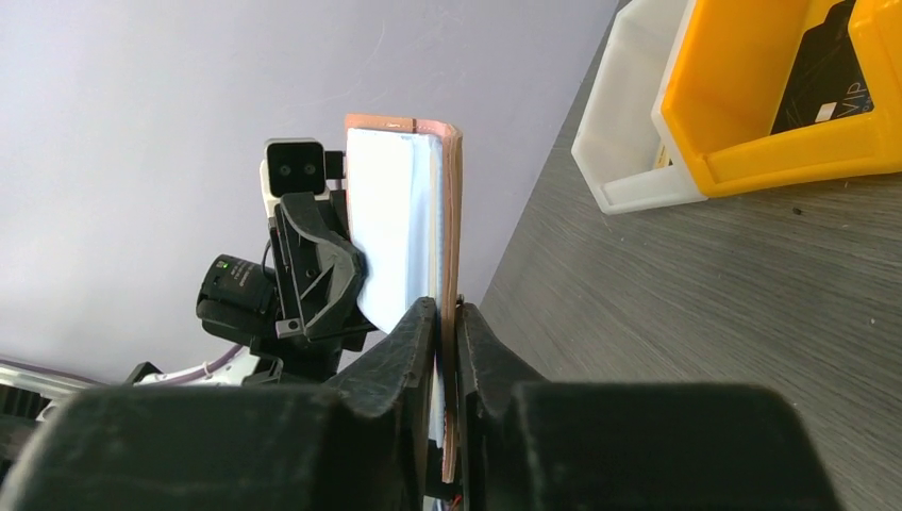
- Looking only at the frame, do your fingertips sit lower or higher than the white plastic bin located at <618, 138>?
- lower
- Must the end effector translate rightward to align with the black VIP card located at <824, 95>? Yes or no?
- yes
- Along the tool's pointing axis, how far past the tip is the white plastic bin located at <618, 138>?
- 25.6cm
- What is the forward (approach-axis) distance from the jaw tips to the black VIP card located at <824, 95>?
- 15.9cm
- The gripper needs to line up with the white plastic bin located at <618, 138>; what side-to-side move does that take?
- right by 14.8cm
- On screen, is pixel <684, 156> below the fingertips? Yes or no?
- no
